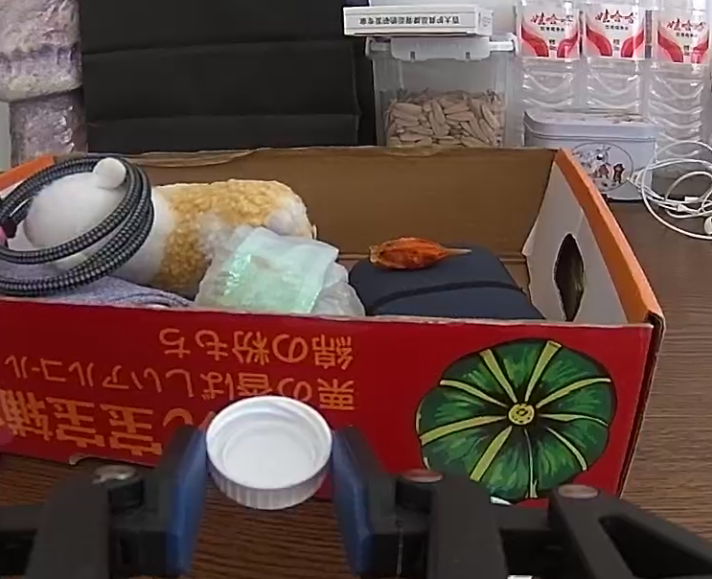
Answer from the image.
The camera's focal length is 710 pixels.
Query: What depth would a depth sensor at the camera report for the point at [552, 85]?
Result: 59.5 centimetres
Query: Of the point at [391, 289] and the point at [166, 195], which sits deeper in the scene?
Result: the point at [166, 195]
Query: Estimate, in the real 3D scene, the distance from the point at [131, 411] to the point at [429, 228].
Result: 24.1 centimetres
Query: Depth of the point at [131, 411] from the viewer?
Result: 22.5 centimetres
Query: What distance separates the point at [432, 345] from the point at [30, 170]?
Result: 32.7 centimetres
